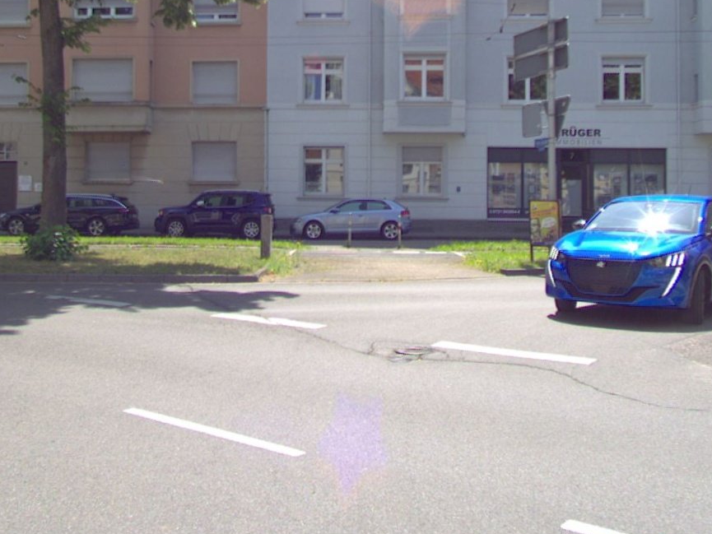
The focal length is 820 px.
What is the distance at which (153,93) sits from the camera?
31.3 m

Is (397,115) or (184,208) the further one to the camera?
(397,115)

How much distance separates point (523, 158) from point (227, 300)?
76.2 feet

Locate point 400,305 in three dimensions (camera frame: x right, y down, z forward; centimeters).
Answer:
(51, 43, 994)

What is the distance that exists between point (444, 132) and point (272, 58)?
7.24 meters

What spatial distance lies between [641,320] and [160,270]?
7.05 metres

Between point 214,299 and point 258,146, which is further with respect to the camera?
point 258,146

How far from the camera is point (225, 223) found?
2738cm

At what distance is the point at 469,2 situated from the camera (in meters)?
31.1

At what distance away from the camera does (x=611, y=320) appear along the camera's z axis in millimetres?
9263

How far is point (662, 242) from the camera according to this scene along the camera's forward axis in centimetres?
929

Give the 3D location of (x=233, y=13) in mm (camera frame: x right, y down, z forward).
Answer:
(-4818, -9651, 31202)

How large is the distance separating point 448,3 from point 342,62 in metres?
4.50

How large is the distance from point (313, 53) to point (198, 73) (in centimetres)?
457

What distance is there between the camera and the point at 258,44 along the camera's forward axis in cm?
3122

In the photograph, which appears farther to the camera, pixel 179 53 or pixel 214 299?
pixel 179 53

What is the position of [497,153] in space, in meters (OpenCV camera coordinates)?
(5.39, -4.25, 31.75)

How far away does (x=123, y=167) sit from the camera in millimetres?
31691

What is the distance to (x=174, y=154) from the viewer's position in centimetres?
3154

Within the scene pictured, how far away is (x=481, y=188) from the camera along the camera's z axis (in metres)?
31.6

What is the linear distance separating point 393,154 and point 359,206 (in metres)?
4.75

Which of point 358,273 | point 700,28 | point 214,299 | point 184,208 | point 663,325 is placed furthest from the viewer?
point 700,28

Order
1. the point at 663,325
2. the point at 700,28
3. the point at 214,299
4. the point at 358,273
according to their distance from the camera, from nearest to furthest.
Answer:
the point at 663,325, the point at 214,299, the point at 358,273, the point at 700,28
